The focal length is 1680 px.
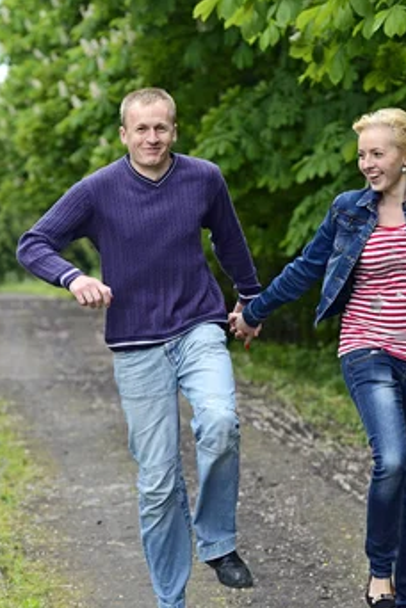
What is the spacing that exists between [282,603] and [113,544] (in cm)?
177

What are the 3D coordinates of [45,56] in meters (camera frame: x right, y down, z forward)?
(-2.47, -3.90, 26.61)

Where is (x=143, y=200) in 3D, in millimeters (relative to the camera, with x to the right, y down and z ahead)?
(-217, -379, 6147)

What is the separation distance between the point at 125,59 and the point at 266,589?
1019 centimetres

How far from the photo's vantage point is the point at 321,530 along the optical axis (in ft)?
30.3

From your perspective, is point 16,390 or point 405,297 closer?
point 405,297

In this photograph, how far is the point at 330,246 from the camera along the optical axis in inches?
249

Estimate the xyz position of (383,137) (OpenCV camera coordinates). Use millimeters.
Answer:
(651, -599, 6053)

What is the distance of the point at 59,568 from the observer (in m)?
8.38

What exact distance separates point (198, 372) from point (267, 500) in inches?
167

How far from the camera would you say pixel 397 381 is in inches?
244

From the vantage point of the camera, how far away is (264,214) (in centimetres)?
1717

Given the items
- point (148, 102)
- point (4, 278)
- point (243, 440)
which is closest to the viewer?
point (148, 102)

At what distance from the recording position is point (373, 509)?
621 cm

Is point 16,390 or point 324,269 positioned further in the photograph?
point 16,390

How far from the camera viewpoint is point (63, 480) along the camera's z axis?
11.2 meters

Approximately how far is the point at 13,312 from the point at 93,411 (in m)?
19.6

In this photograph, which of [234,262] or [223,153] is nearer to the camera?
[234,262]

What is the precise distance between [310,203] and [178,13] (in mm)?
2583

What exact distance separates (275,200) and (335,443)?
16.2 ft

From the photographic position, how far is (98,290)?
5840 mm

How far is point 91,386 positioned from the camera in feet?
58.4

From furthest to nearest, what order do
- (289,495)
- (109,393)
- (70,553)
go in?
(109,393)
(289,495)
(70,553)
